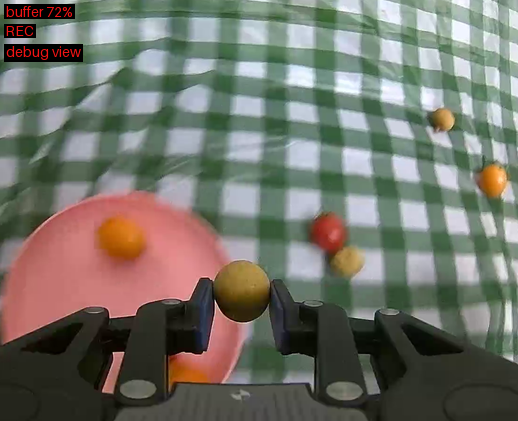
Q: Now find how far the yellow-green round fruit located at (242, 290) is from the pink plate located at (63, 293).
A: 20.8 cm
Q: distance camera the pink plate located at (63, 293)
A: 25.7 cm
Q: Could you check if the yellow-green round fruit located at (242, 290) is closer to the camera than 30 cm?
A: Yes
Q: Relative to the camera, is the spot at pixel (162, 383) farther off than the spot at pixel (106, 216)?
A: No
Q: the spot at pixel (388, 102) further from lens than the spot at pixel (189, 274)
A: Yes
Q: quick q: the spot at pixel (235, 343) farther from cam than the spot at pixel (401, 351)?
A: Yes
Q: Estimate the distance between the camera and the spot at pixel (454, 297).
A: 30.9 cm
